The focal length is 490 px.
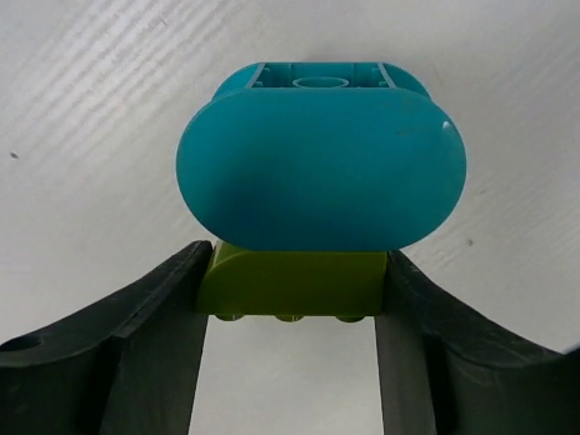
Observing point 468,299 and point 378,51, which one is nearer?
point 378,51

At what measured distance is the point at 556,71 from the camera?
0.509 feet

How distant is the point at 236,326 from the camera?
0.197 meters

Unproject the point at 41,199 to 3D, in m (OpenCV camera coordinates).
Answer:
(-0.092, -0.007, 0.183)

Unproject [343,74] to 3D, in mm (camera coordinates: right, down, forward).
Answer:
(16, -43, 143)

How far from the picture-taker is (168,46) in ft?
0.527

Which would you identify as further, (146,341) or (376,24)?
(376,24)

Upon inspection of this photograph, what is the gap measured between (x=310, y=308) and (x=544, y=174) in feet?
0.337

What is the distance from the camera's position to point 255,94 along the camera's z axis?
97 mm

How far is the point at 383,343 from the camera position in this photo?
122mm

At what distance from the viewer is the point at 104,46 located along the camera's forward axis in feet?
0.531

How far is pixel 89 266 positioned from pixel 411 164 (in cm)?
14.1

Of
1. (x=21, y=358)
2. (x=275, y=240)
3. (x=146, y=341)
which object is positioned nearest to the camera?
(x=21, y=358)

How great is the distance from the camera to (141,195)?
0.180 meters

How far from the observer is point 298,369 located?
0.664 ft

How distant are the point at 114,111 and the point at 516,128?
0.139 meters

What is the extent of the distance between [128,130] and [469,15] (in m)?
0.121

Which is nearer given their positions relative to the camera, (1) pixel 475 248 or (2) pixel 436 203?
(2) pixel 436 203

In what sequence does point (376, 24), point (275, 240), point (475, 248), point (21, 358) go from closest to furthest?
1. point (21, 358)
2. point (275, 240)
3. point (376, 24)
4. point (475, 248)

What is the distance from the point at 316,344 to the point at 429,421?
12.3 cm

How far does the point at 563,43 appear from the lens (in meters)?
0.152

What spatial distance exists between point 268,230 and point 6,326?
151 mm

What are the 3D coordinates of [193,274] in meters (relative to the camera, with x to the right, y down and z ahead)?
(-0.024, 0.014, 0.125)
